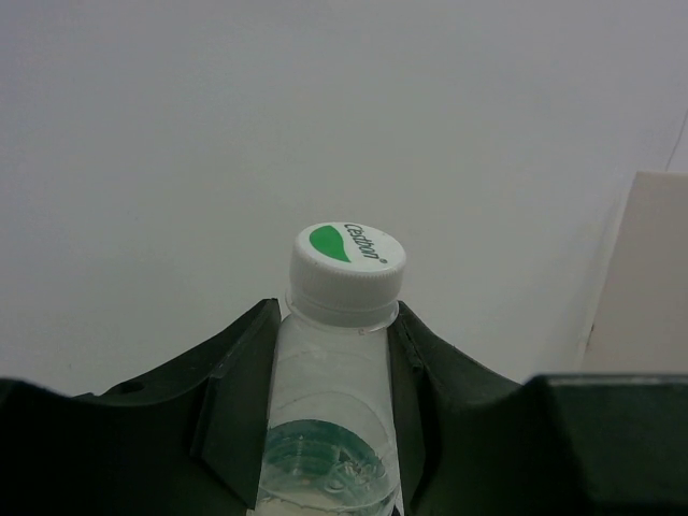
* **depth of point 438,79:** 37 cm
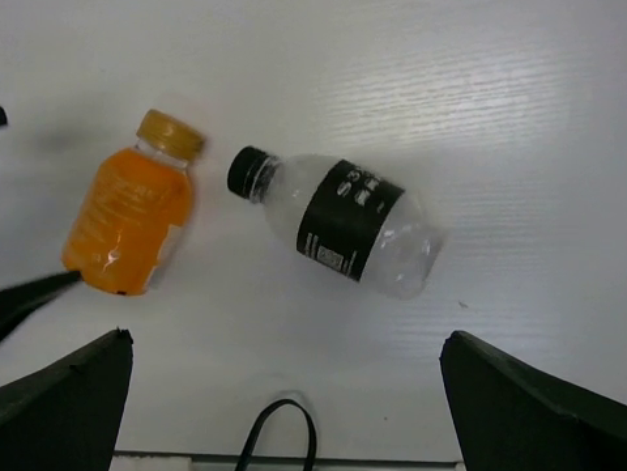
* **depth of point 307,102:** 33 cm
